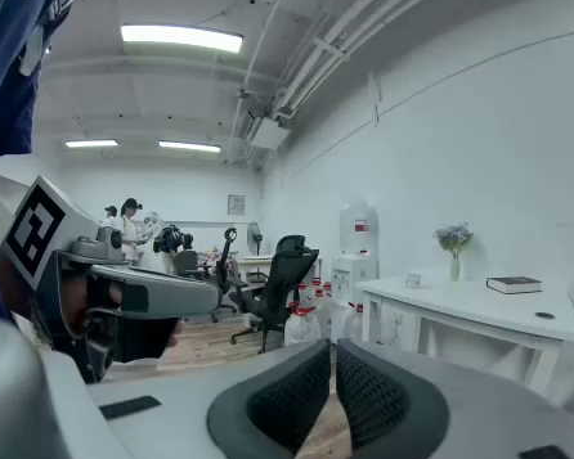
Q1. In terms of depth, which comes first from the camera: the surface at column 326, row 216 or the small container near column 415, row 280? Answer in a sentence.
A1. Depth-wise, of the surface at column 326, row 216 and the small container near column 415, row 280, the nearer is the small container near column 415, row 280.

